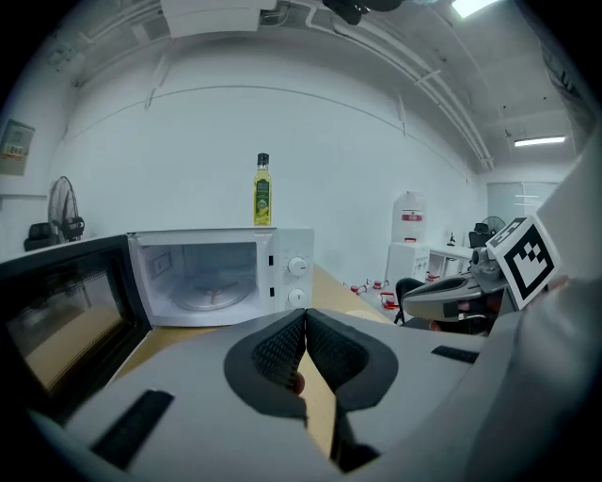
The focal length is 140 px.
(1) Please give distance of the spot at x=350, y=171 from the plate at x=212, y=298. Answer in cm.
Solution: They're about 123.4 centimetres apart.
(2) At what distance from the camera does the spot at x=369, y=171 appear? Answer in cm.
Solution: Looks like 114.1 centimetres.
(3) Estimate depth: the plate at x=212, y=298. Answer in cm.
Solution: Depth: 34.2 centimetres.
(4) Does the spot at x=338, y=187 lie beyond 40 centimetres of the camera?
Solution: yes
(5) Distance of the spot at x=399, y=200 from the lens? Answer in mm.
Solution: Around 1215 millimetres.
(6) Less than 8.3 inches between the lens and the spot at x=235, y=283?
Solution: no
